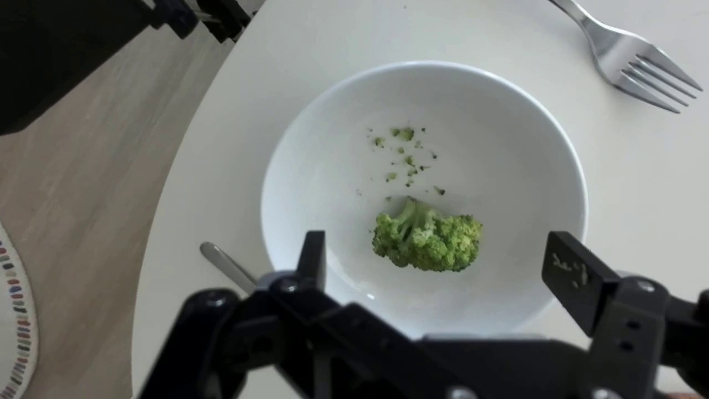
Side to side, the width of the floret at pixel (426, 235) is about 41 millimeters.
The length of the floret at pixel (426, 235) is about 70 millimeters.
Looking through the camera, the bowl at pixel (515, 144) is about 236 millimeters away.
